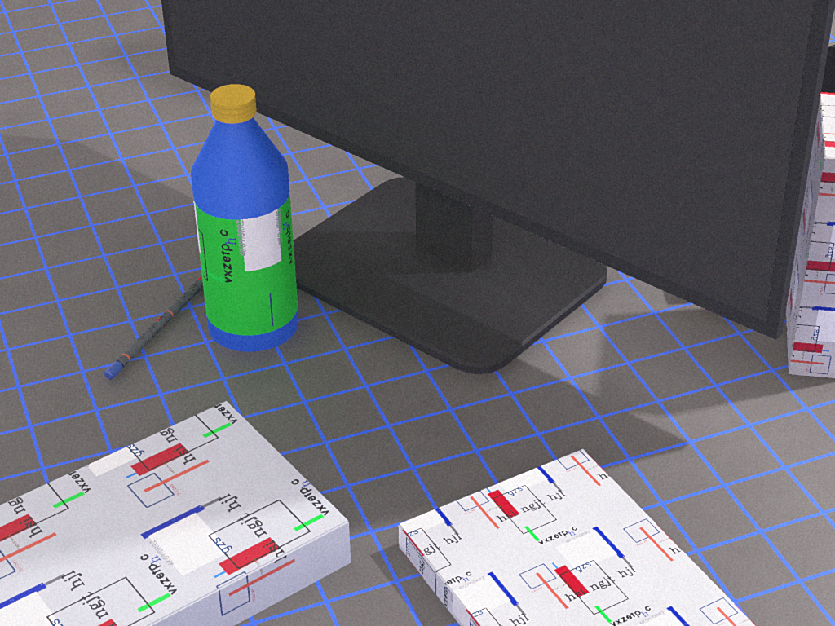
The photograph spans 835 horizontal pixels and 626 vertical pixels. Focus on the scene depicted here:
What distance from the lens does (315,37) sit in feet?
3.907

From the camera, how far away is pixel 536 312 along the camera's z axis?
1.178 m

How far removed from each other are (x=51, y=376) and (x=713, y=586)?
0.490m

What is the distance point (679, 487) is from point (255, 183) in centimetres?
34.6

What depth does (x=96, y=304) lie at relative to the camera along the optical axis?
1.209m

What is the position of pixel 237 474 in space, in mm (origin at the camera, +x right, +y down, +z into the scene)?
(-113, 101, 1004)

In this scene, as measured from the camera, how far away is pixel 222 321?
1151 mm

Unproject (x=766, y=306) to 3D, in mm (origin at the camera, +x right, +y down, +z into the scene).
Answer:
(224, -4, 1032)

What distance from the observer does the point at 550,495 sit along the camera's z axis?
3.311 feet

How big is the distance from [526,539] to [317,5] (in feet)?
1.426

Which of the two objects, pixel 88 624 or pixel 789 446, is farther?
pixel 789 446

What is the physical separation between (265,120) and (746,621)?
69.1 cm

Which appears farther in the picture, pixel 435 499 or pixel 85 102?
pixel 85 102

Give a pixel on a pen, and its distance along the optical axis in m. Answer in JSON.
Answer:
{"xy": [153, 329], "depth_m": 1.172}

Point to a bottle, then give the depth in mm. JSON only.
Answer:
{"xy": [245, 228], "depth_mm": 1096}

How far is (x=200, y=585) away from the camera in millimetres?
930

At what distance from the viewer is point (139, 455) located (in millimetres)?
1020

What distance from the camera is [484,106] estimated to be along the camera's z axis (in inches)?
43.72

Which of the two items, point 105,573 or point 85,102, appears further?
point 85,102
